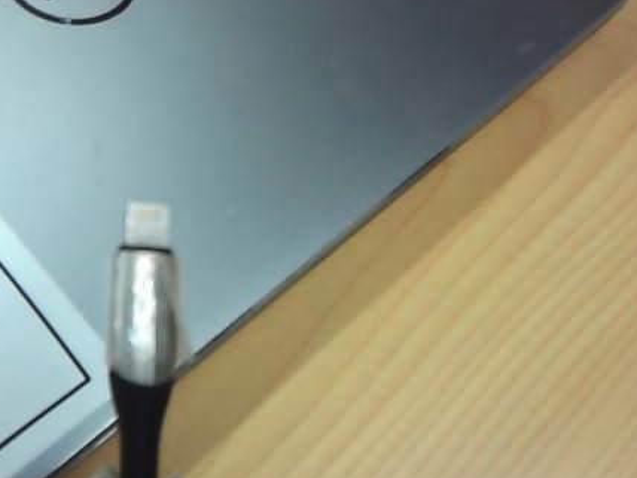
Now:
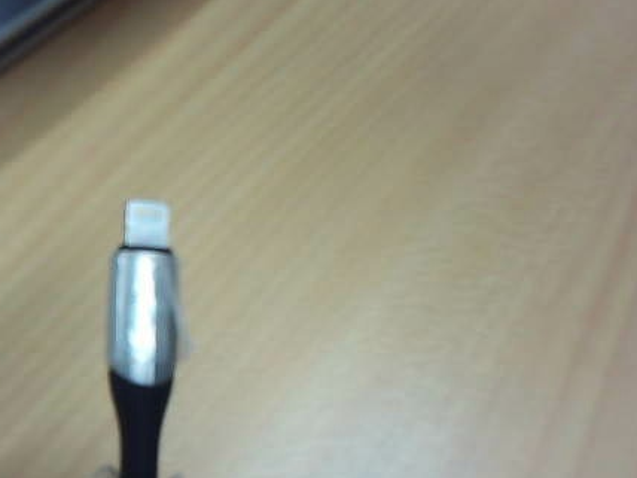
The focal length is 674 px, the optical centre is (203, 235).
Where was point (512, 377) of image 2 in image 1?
out of view
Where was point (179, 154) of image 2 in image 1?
[510, 314]
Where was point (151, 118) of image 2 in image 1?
[482, 277]
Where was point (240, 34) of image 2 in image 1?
[556, 200]
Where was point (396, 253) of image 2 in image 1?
out of view
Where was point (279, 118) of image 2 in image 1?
[599, 285]
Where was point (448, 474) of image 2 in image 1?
out of view
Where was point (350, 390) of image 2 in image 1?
out of view
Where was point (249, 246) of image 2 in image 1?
[582, 412]
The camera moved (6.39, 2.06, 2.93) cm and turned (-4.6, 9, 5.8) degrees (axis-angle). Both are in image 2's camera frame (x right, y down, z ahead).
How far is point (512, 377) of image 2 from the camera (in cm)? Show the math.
Match in image 1: out of view, so can't triangulate
Estimated depth ≈ 17.3 cm
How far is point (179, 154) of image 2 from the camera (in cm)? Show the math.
Match in image 1: (510, 314)
Lens distortion: small
Without the rotation = (510, 314) rotated by (4.6, -9, -5.8) degrees = (392, 232)
Disparity in x = 392 − 179 = 213 px
Pixels from centre = 392 − 203 = 189 px
Depth = (focal length × move right − pixels from centre × move ahead) ÷ disparity = (674 × 6.39 − 189 × 2.93) ÷ 213 = (4306.86 − 553.77) ÷ 213 = 3753.09 ÷ 213 = 17.6 cm
